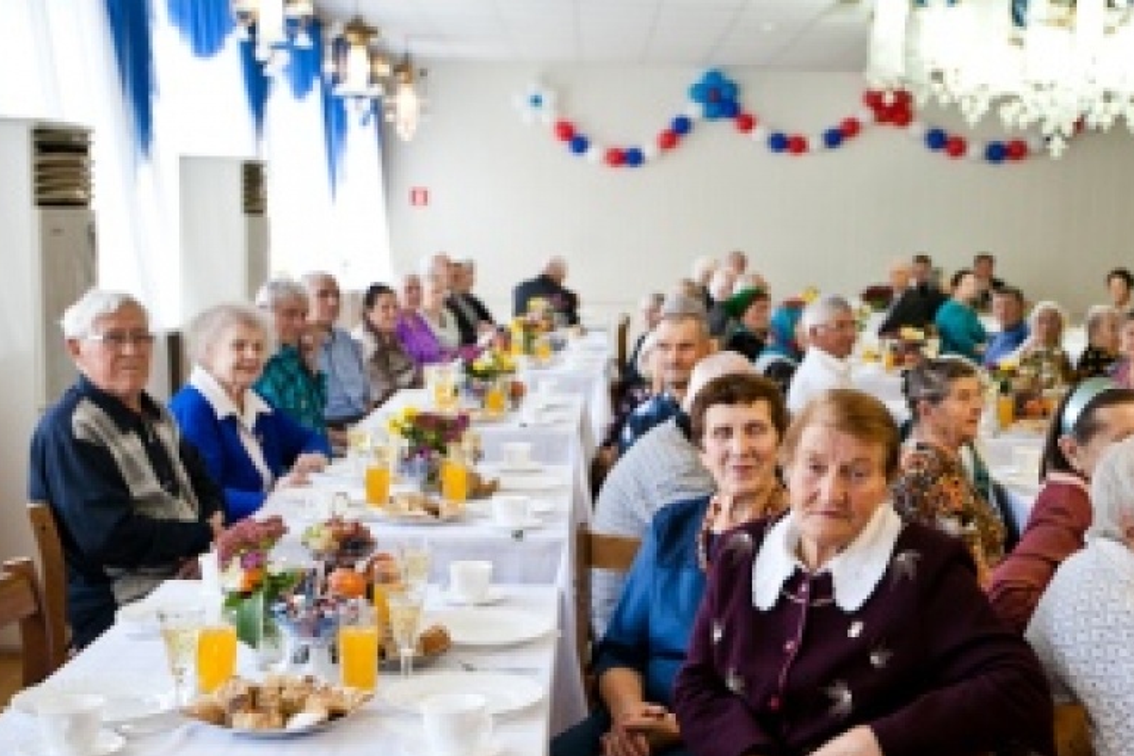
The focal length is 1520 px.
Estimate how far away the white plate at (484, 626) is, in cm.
286.7
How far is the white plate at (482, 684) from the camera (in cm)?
247.7
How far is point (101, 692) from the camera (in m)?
2.35
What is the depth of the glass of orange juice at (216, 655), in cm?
240.8
